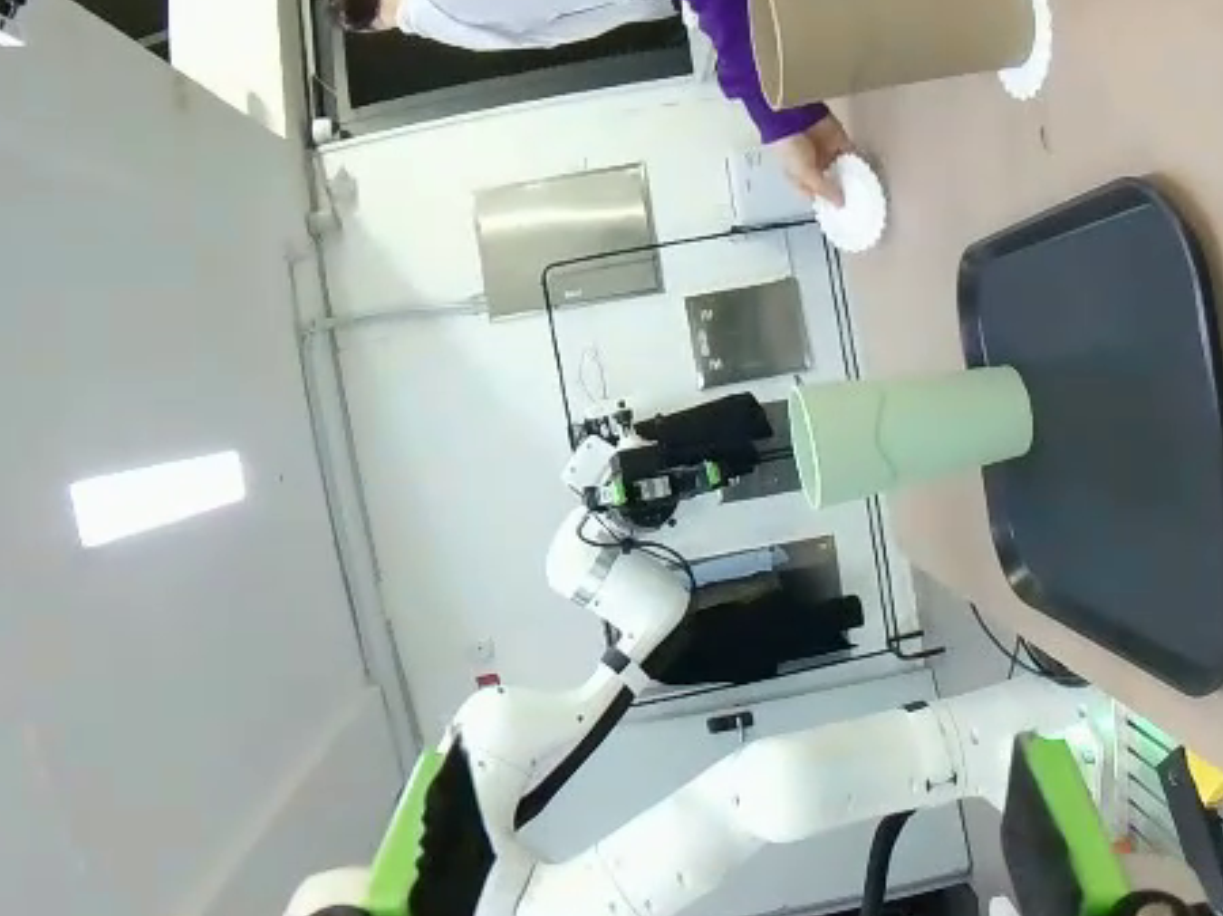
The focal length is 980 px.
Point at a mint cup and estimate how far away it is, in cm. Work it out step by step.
Location: (865, 436)
Opposite edges: (902, 380), (921, 478)
Size in pixels = sqrt((921 - 902)^2 + (478 - 380)^2) = 100 px
True size ≈ 6.7 cm
Depth = focal length * true size / size in pixels = 980 * 6.7 / 100 = 65.7 cm
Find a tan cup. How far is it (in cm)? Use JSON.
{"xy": [841, 28], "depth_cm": 49.0}
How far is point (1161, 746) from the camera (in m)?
0.822
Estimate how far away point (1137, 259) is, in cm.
46.5
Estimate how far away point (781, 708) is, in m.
4.537
